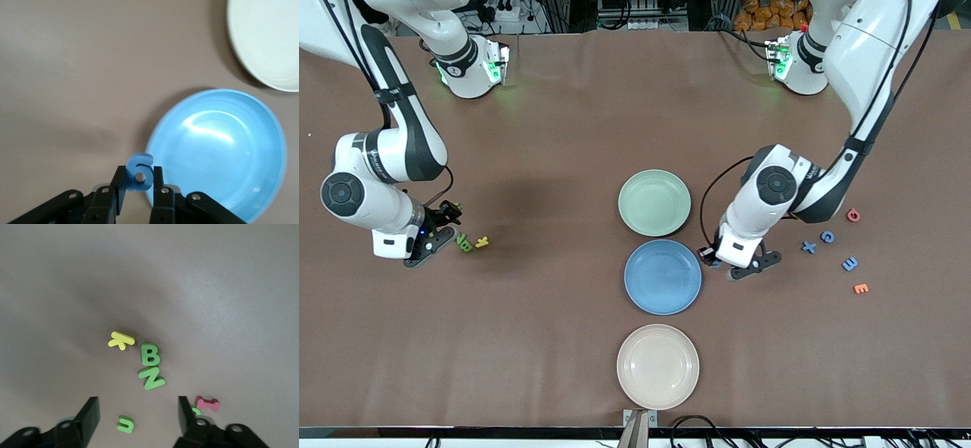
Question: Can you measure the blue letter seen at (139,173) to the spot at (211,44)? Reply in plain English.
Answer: Straight line: 191 millimetres.

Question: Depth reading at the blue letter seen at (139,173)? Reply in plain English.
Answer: Approximately 162 millimetres.

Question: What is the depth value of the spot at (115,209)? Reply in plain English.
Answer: Roughly 123 millimetres from the viewpoint.

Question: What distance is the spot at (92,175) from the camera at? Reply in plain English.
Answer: Its depth is about 232 millimetres.

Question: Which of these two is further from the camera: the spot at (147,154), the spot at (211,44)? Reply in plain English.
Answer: I think the spot at (211,44).

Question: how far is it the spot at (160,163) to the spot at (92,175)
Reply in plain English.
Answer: I get 89 millimetres.

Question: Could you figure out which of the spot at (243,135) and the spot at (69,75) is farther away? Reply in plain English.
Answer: I'd go with the spot at (243,135).

